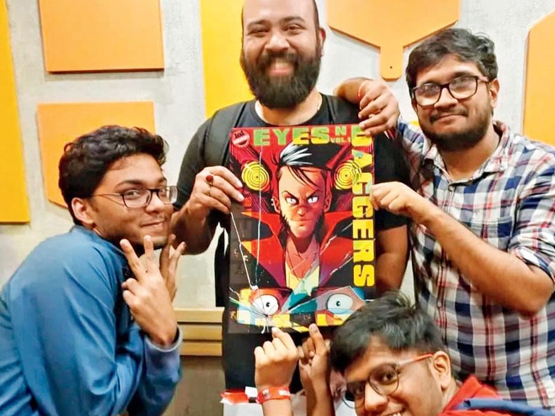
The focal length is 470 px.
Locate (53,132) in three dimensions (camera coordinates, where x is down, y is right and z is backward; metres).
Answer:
(-0.29, -0.84, -1.88)

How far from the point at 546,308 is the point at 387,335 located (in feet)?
1.48

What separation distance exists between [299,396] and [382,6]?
4.15ft

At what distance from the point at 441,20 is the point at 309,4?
0.62 m

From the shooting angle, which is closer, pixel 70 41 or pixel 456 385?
pixel 456 385

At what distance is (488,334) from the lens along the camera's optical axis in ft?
3.60

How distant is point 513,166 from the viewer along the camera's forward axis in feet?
3.56

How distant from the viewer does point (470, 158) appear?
1136 millimetres

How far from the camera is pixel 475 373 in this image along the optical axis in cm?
113

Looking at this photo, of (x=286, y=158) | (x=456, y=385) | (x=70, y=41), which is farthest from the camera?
(x=70, y=41)

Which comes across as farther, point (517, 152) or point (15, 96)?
point (15, 96)

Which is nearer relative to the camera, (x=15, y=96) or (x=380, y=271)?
(x=380, y=271)

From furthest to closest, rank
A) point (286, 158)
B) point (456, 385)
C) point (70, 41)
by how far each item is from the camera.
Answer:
point (70, 41), point (286, 158), point (456, 385)

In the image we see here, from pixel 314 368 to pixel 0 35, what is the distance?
67.1 inches

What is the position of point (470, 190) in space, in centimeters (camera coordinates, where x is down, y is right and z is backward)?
(-4, 47, -112)

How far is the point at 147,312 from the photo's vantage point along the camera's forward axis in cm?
106

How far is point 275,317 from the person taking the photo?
3.85ft

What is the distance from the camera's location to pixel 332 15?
5.35ft

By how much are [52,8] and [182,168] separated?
914mm

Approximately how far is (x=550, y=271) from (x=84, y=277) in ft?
3.23

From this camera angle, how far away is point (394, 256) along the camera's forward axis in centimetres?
122

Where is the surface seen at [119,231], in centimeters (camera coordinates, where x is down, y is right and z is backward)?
(5, -35, -111)

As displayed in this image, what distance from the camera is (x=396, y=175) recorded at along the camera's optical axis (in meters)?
1.21
